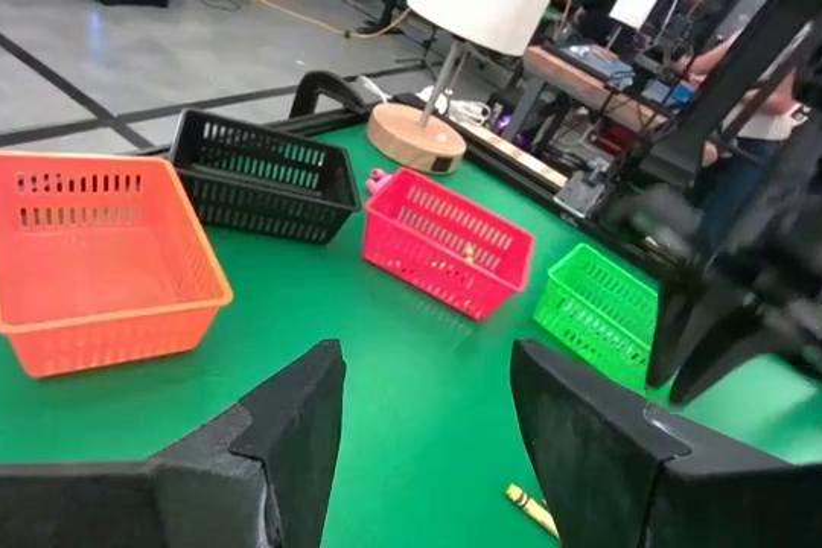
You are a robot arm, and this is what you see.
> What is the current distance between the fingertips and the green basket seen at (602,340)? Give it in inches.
15.2 inches
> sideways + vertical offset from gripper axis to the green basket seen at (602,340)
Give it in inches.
right by 7.4 inches, down by 5.8 inches
